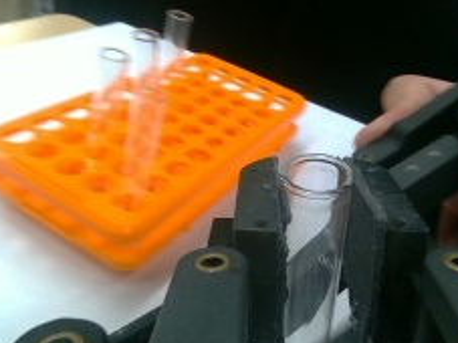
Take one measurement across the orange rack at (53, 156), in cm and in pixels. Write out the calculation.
True size ≈ 22.5 cm
Edges: (26, 211), (299, 113)
Apparent size = √((299 - 26)² + (211 - 113)²) = 290 px
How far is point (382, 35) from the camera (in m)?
1.018
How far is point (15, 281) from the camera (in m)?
0.243
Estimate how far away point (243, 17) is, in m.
1.182
